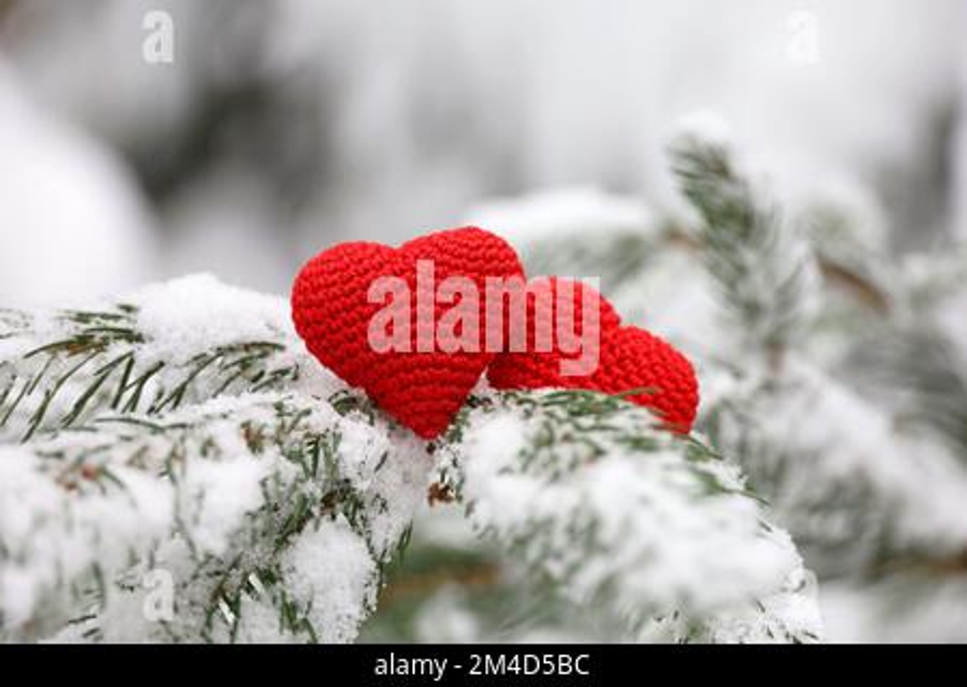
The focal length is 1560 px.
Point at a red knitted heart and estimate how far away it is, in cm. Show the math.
Pixel: (353, 314)
Endpoints: (297, 329), (521, 275)
Apparent size = sqrt((521 - 297)^2 + (329 - 275)^2) = 230 px
Physical size ≈ 5.3 cm
Distance = focal length * physical size / apparent size = 1560 * 5.3 / 230 = 35.9 cm
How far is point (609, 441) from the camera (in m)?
0.316
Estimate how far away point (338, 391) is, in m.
0.374
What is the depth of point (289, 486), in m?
0.331
